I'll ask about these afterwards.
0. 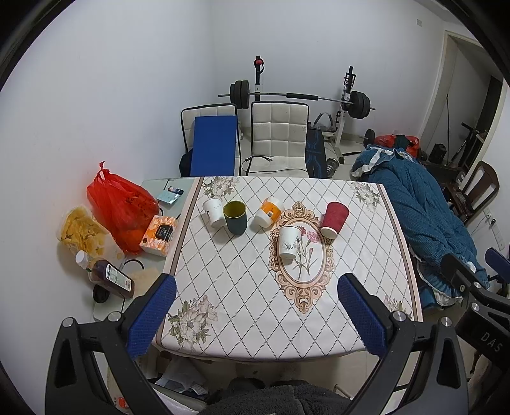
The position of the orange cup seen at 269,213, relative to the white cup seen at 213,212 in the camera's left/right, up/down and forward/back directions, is 19.3 cm to the right, 0.4 cm down and 1.8 cm back.
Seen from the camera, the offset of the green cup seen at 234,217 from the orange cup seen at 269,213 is 11.4 cm to the left, 1.4 cm down and 0.1 cm back.
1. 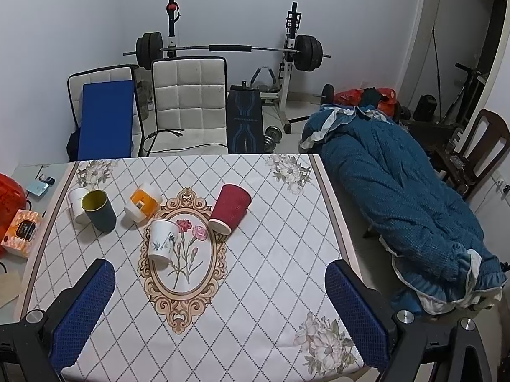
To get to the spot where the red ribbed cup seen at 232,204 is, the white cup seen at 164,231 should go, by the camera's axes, 16.0 cm to the right, 6.0 cm up and 4.8 cm forward.
